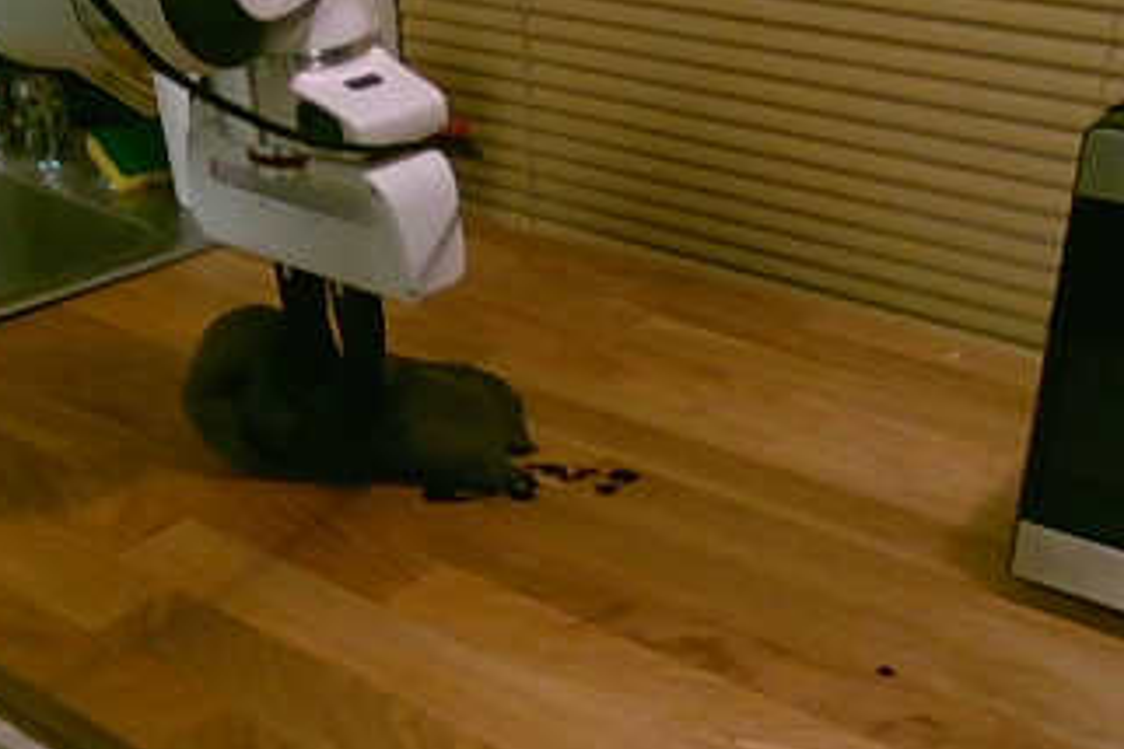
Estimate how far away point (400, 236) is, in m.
0.69
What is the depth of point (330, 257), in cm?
74.4
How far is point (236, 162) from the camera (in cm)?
77.2
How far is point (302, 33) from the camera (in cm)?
67.9
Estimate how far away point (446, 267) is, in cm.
71.5
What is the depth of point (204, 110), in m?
0.79
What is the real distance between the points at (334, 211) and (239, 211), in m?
0.09
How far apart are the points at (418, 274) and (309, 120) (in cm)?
9.1
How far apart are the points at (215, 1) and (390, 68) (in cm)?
13.9
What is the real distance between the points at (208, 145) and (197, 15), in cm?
19.6
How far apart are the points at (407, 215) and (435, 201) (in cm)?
1.9
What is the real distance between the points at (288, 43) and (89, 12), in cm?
10.8
